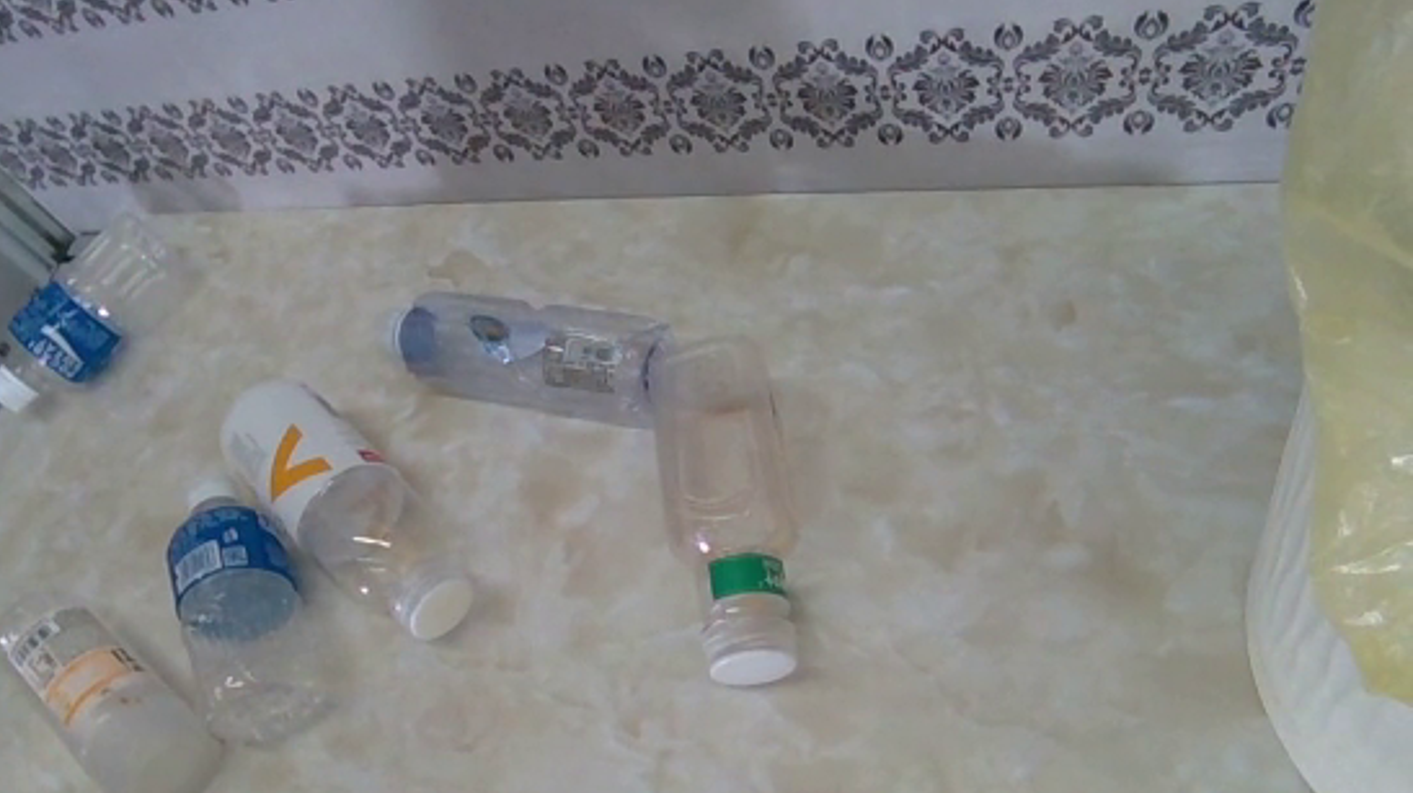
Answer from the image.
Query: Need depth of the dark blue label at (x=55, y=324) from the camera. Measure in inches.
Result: 27.8 inches
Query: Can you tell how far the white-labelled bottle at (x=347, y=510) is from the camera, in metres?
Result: 0.531 metres
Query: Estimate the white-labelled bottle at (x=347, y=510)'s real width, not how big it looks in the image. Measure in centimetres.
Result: 6.2 centimetres
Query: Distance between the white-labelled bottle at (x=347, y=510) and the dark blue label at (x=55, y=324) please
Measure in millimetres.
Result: 326 millimetres
